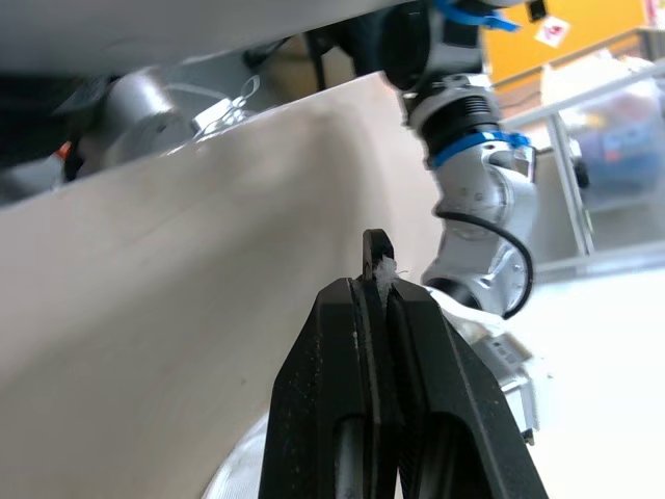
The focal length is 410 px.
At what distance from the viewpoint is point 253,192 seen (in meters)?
0.247

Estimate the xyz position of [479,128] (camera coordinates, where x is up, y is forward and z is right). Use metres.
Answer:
(0.083, 0.272, 0.098)

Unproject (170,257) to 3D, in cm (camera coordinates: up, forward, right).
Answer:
(-0.2, 18.8, -7.6)

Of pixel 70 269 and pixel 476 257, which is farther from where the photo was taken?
pixel 476 257

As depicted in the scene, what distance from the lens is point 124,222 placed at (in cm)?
17.1

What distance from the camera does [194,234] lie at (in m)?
0.202

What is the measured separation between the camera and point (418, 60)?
280mm

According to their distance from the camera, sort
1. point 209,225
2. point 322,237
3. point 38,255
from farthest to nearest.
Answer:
point 322,237 > point 209,225 > point 38,255

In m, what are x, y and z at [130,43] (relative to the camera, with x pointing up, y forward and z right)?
(0.086, 0.165, -0.084)

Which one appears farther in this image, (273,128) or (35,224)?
(273,128)

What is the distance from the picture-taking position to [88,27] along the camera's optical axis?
0.470 feet

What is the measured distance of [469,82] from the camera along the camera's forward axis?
0.283m

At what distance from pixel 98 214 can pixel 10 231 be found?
0.031 metres

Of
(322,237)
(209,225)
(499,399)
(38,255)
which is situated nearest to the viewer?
(499,399)

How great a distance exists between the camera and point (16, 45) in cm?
14.1

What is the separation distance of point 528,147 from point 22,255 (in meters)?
0.293

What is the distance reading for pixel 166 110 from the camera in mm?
339

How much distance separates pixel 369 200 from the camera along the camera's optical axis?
1.257 feet

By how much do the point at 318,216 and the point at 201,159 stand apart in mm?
108

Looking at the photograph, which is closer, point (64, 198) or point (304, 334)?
point (304, 334)

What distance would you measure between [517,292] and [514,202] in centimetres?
6.0

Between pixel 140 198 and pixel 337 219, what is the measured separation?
0.562 feet

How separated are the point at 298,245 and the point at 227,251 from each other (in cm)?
6.6
